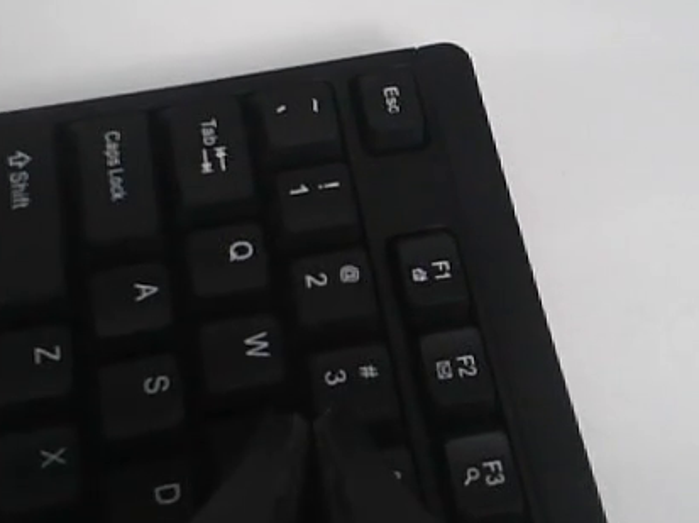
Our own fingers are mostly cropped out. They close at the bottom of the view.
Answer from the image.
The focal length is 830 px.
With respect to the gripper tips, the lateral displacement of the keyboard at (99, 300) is 4 cm to the left.
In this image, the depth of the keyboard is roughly 16 cm.
